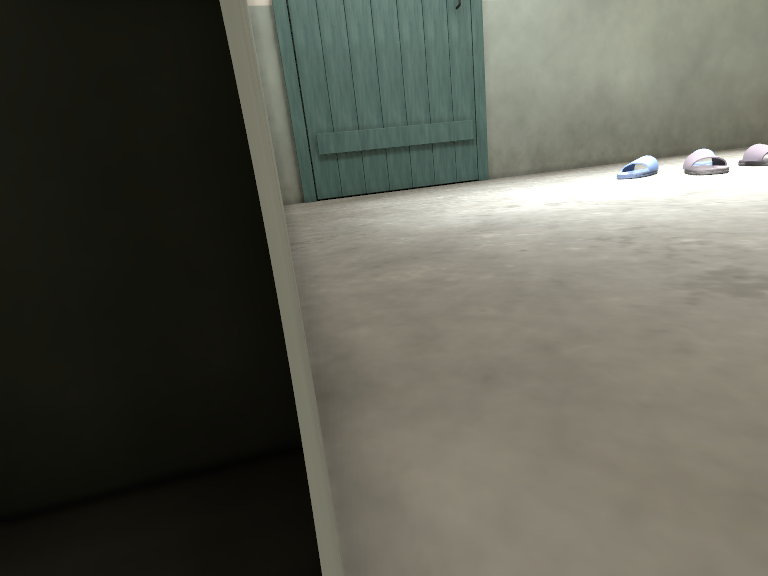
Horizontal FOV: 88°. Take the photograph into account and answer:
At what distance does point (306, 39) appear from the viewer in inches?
82.63

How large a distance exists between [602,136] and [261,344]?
3121 mm

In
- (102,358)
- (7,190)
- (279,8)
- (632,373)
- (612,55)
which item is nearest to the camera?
(7,190)

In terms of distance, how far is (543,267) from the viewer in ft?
1.43

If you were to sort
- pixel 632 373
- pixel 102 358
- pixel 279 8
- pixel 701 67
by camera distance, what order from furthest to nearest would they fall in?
1. pixel 701 67
2. pixel 279 8
3. pixel 632 373
4. pixel 102 358

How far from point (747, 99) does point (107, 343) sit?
13.517ft

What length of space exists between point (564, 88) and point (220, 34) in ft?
9.63

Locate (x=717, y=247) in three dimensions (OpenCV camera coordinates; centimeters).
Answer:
(36.2, -4.4, 43.5)

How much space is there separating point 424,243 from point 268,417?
1.655 feet

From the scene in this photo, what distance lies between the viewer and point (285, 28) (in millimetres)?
2065

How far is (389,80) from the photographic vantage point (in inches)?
88.48

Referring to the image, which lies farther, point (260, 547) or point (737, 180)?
point (737, 180)

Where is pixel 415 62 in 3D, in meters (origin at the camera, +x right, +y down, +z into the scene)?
(0.177, -1.269, 2.258)

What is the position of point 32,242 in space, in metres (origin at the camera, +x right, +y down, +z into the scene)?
(-0.124, -0.016, 0.141)

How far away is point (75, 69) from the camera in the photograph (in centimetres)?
13.3

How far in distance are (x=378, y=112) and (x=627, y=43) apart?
172.0cm

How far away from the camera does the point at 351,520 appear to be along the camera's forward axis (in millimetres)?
143

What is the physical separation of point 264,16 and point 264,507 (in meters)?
2.47

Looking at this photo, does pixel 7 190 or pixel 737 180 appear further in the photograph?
pixel 737 180

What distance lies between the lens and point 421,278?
17.62 inches

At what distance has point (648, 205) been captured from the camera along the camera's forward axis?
0.78 meters

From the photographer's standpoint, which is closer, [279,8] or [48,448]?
[48,448]

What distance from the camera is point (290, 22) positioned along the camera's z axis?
2080 millimetres
